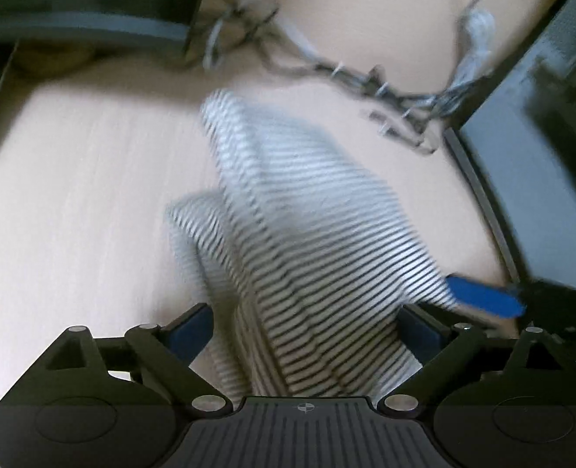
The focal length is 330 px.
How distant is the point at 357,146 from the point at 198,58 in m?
0.205

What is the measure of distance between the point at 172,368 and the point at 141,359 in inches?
0.42

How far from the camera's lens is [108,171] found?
211mm

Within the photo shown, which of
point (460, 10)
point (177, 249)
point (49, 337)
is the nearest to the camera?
point (49, 337)

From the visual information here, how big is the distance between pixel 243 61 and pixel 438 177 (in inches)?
10.90

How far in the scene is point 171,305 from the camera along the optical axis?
17.9 centimetres

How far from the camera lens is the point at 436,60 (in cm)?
38.9

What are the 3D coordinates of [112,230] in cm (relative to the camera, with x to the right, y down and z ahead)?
(-11.3, -0.2, 18.9)

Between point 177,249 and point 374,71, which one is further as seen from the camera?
point 374,71

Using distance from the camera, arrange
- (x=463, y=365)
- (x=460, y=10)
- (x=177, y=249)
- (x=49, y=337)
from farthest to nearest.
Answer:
(x=460, y=10)
(x=177, y=249)
(x=49, y=337)
(x=463, y=365)

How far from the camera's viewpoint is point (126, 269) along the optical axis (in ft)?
0.588

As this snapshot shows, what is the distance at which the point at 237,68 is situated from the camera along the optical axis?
1.098ft

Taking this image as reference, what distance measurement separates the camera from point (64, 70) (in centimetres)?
24.8

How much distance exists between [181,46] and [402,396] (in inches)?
8.16

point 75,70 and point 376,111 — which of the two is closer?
point 75,70

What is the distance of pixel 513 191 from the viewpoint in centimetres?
32.4

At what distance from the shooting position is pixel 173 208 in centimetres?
21.2

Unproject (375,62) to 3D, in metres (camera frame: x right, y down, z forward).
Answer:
(0.118, -0.239, 0.399)

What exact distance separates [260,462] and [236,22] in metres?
0.415

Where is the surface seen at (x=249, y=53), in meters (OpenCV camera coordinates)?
(-0.050, -0.220, 0.357)

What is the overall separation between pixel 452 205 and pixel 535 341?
0.319 m

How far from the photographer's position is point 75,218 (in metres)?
0.183
